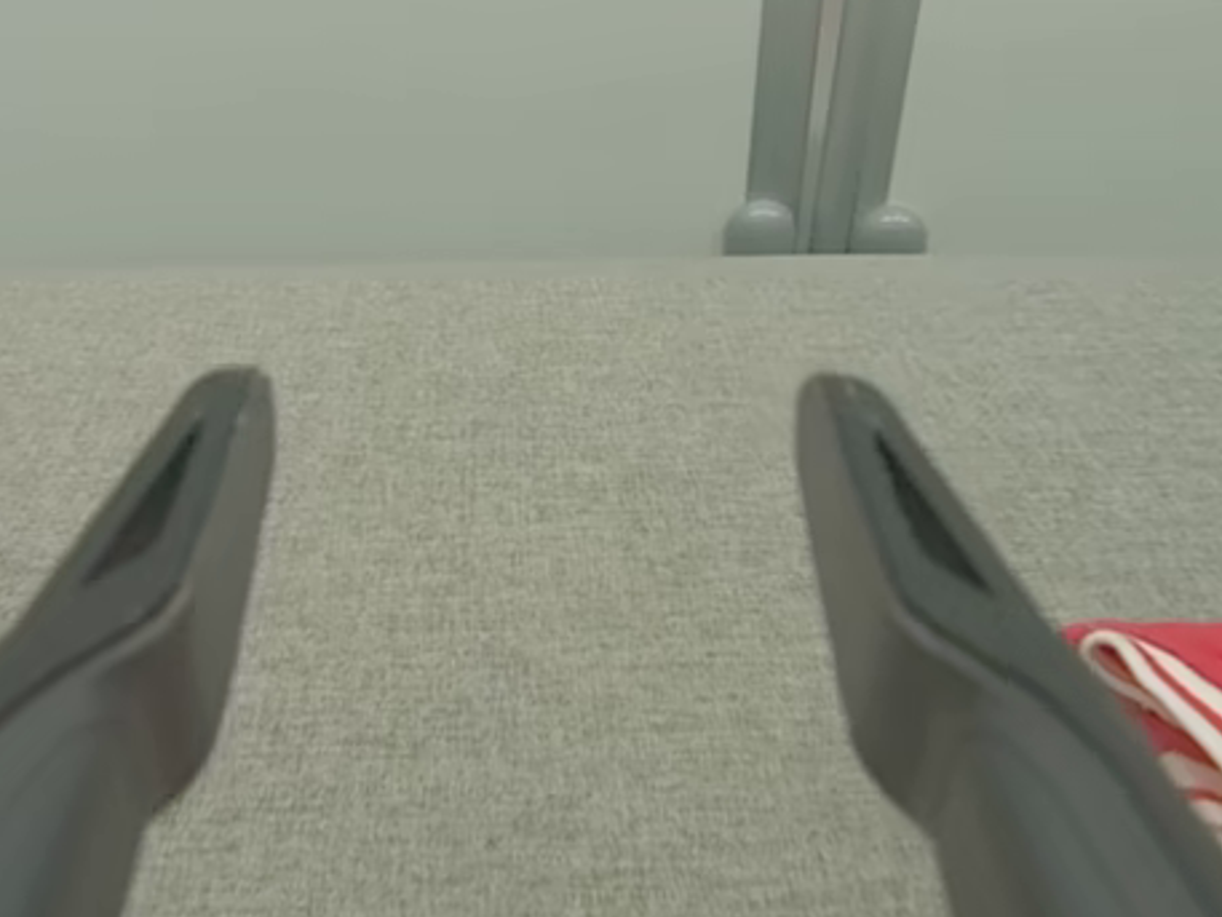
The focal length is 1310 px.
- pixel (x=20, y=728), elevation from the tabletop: 12 centimetres
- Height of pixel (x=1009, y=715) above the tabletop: 12 centimetres
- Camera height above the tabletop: 18 centimetres
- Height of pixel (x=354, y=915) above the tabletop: 0 centimetres
